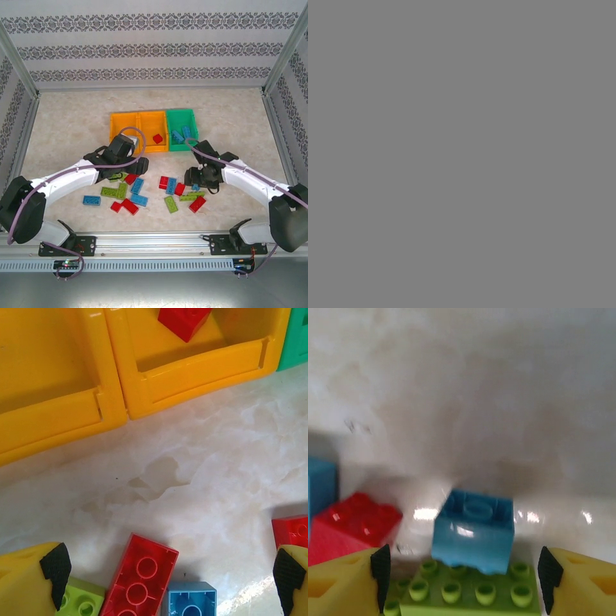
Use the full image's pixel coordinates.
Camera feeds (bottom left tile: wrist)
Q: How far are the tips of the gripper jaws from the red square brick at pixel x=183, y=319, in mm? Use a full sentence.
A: The separation between the fingertips and the red square brick at pixel x=183, y=319 measures 177 millimeters.
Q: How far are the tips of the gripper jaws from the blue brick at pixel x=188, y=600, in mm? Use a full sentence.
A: The separation between the fingertips and the blue brick at pixel x=188, y=600 measures 86 millimeters.
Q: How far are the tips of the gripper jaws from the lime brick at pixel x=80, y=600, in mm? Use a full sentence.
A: The separation between the fingertips and the lime brick at pixel x=80, y=600 measures 87 millimeters.
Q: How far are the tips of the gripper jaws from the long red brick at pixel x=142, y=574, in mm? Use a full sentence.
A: The separation between the fingertips and the long red brick at pixel x=142, y=574 measures 72 millimeters.
